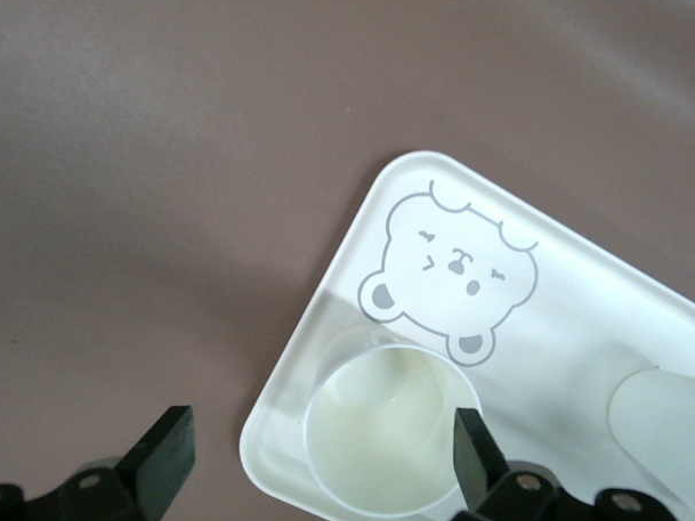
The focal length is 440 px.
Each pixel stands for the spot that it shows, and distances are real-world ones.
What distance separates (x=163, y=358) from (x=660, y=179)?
12.80 inches

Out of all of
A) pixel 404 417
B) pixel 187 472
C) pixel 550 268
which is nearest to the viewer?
pixel 187 472

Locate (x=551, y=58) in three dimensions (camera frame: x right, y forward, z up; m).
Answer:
(0.124, 0.267, 0.123)

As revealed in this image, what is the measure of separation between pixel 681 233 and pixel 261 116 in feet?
0.90

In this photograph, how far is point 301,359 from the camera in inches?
10.15

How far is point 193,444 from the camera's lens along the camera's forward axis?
151 millimetres

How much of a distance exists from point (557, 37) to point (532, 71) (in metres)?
0.03

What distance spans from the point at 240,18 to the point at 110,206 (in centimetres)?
12.8

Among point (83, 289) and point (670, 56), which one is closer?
point (83, 289)

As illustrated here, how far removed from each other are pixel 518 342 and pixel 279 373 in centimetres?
14.7

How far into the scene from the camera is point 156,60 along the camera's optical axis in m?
0.24

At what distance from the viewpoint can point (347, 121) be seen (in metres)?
0.26

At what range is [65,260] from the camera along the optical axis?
24.6 cm

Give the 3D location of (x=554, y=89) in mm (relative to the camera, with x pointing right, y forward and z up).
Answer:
(126, 268, 104)

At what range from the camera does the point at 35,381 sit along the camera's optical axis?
248 mm

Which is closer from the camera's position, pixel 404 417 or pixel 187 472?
pixel 187 472

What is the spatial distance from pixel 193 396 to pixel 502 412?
0.618 ft

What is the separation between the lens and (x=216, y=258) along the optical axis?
0.833 feet

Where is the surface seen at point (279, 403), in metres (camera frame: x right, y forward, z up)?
(-0.040, 0.257, -0.083)

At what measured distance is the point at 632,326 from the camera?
28.0 centimetres

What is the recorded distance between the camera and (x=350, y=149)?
0.846 ft

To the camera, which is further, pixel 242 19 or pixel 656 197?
pixel 656 197

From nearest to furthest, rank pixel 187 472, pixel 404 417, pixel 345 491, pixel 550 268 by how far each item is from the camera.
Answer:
pixel 187 472 → pixel 345 491 → pixel 404 417 → pixel 550 268
